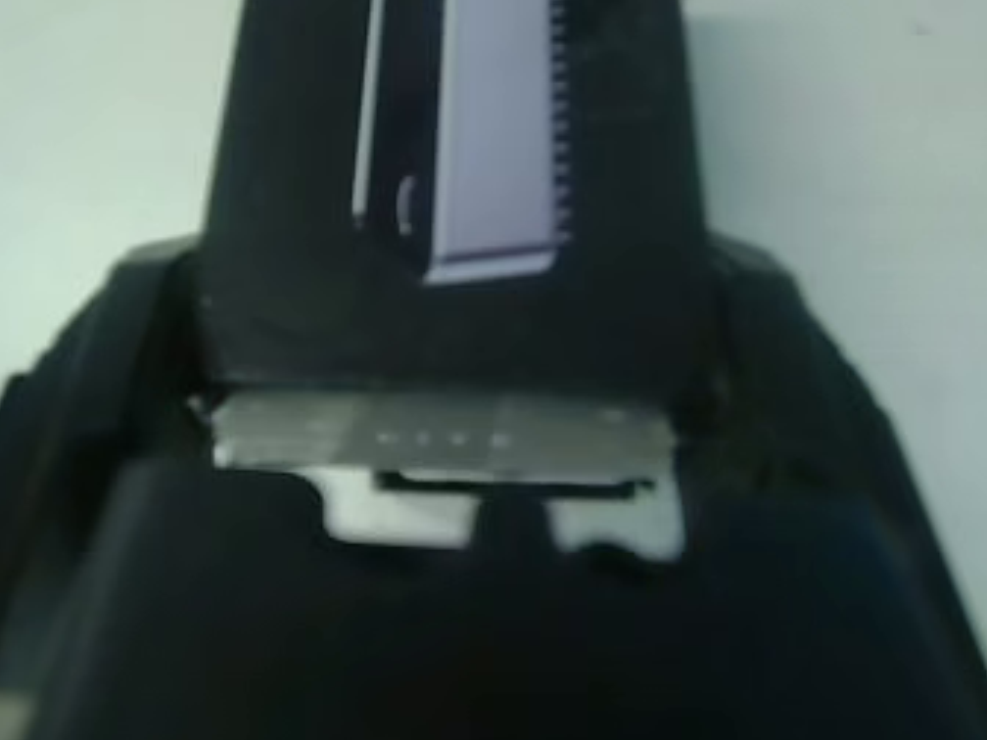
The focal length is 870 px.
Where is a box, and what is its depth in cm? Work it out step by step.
Position in the image: (456, 207)
Edges: (236, 48), (682, 59)
Span in pixels = √((682 - 236)² + (59 - 48)²) = 446 px
Real span ≈ 5.3 cm
Distance = focal length · real span / span in pixels = 870 · 5.3 / 446 = 10.3 cm
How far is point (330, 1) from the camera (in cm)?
10.7
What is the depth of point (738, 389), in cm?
8.4
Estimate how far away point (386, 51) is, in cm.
10.4
